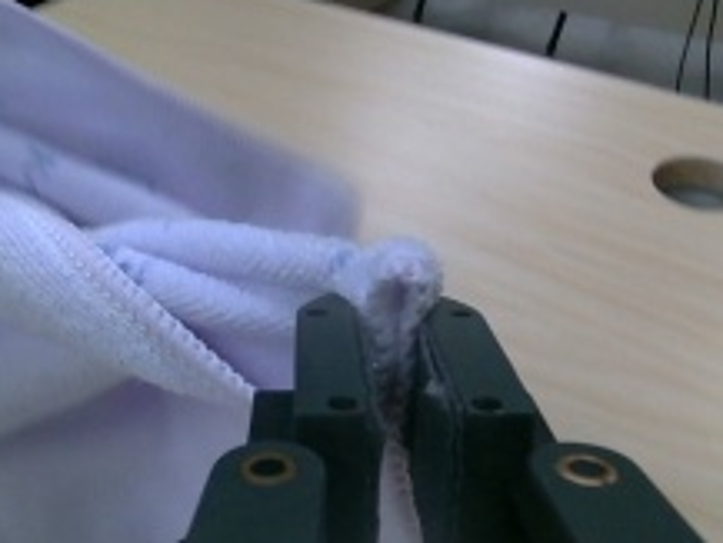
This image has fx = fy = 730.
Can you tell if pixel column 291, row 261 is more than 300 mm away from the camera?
No
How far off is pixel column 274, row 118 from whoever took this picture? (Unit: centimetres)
About 46.6 cm
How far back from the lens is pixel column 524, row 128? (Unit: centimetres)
About 44.3 cm
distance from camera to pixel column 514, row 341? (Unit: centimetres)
About 31.4 cm
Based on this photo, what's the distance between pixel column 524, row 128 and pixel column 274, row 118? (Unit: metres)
About 0.155 m
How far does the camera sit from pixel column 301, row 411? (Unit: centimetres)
About 7.8 cm
